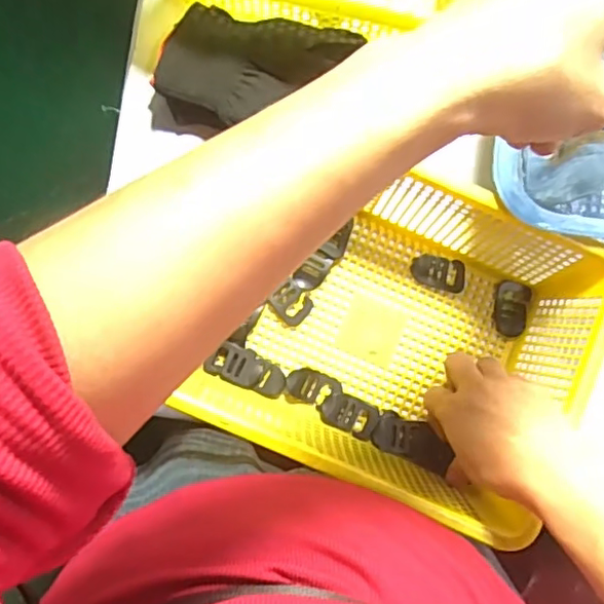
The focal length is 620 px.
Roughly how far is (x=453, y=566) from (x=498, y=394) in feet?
0.37

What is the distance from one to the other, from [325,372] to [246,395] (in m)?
0.07

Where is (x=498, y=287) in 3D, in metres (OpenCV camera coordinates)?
(0.156, -0.012, 0.488)

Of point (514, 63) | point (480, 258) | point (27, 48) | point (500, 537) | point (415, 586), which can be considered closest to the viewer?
point (514, 63)

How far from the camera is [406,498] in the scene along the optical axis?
0.38 m

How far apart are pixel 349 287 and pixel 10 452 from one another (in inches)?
13.81

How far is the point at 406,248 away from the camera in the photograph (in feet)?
1.59

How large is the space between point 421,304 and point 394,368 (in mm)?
54

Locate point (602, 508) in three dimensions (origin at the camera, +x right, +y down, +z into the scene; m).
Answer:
(0.151, 0.104, 0.310)

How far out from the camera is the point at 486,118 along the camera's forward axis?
198 mm

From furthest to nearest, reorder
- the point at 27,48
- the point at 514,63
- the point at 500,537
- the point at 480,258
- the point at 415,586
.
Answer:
the point at 27,48 > the point at 480,258 > the point at 500,537 > the point at 415,586 > the point at 514,63

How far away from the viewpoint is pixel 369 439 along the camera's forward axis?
0.46 meters

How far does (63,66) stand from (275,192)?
1463 millimetres

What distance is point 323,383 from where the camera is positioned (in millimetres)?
469

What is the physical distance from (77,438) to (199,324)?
4.4cm

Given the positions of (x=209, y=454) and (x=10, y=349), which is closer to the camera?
(x=10, y=349)

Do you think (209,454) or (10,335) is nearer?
(10,335)

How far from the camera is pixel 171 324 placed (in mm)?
167

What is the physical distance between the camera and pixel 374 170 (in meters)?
0.19

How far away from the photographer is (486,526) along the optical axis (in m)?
0.38

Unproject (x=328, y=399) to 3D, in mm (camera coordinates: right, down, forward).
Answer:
(20, 73, 466)

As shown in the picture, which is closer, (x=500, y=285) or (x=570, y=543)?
(x=570, y=543)

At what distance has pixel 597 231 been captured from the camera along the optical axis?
15.42 inches
